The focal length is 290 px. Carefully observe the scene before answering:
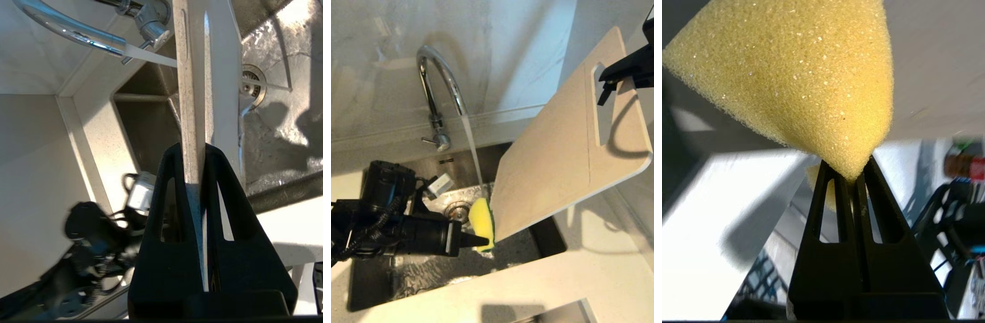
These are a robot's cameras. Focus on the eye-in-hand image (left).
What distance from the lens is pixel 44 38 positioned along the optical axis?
0.638m

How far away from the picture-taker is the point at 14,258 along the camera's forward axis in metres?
0.711

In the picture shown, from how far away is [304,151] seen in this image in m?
0.648

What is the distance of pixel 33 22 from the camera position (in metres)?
0.583

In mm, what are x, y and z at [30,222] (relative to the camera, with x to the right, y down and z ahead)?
(-345, 162, 763)

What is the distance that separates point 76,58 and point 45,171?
1.081ft

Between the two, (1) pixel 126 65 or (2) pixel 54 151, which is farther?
(2) pixel 54 151

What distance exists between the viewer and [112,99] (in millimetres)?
822

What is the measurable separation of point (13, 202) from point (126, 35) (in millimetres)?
516

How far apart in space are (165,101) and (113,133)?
0.219 m

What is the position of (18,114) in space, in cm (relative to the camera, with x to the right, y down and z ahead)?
(-41.6, -13.7, 84.6)

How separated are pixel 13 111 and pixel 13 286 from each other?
47.7 centimetres

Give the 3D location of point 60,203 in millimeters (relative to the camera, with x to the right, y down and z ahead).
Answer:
(-290, 119, 831)

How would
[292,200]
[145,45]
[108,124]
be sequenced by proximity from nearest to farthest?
[292,200] → [145,45] → [108,124]

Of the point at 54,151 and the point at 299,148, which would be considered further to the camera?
the point at 54,151

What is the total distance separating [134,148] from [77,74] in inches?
10.30

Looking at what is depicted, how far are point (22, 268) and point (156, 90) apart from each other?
60.0cm

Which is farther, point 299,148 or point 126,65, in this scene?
point 126,65

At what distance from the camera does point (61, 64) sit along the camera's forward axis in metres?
0.745

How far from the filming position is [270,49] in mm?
697

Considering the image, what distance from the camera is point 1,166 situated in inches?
30.27

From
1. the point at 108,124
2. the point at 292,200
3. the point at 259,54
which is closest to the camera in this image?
the point at 292,200

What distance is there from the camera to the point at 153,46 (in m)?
0.607
